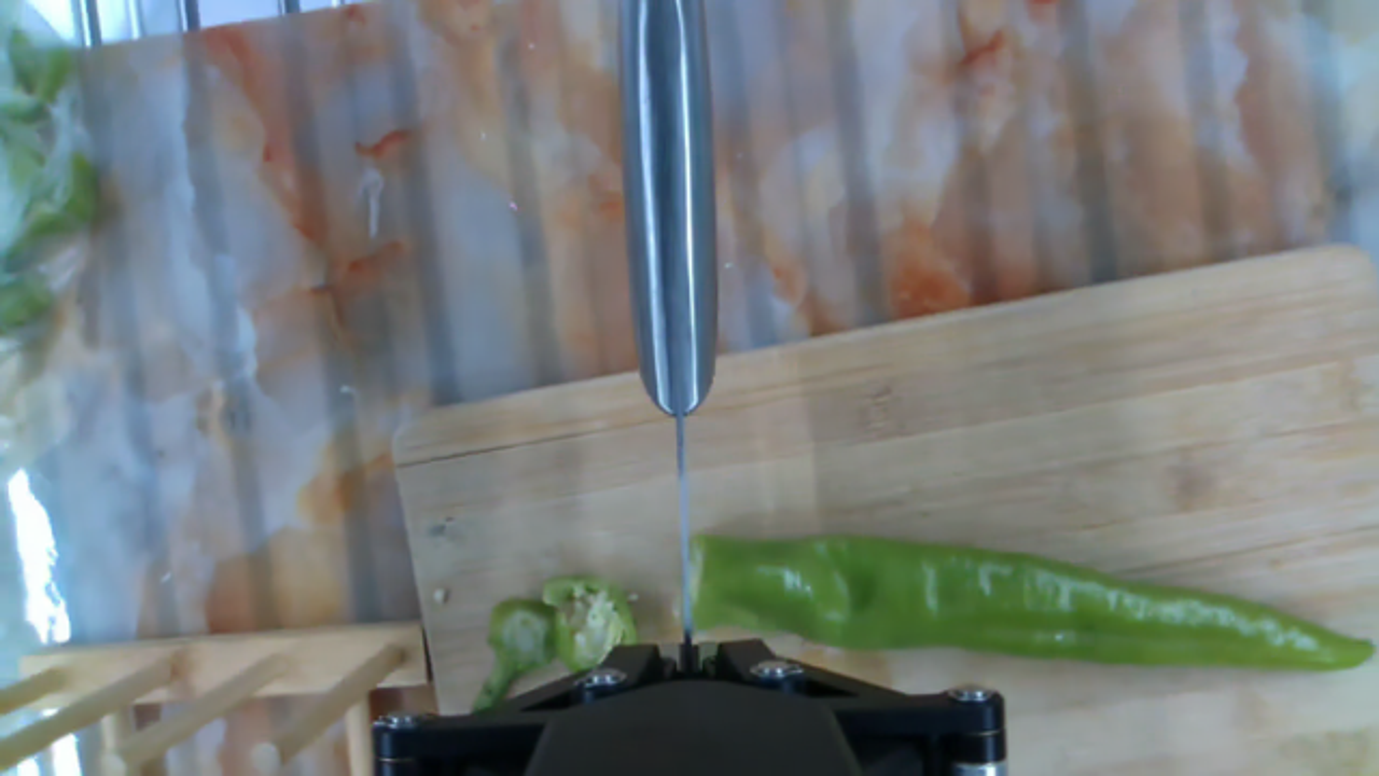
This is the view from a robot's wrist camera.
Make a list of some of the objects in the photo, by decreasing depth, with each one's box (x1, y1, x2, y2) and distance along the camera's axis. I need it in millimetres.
1. wooden dish rack: [0, 623, 429, 776]; 355 mm
2. green leafy vegetable: [0, 19, 99, 334]; 350 mm
3. green pepper stem piece: [472, 662, 519, 713]; 344 mm
4. green chili pepper: [474, 599, 556, 711]; 337 mm
5. green chili pepper: [543, 576, 638, 673]; 335 mm
6. wooden cutting board: [396, 248, 1379, 776]; 325 mm
7. green chili pepper: [692, 537, 1375, 670]; 314 mm

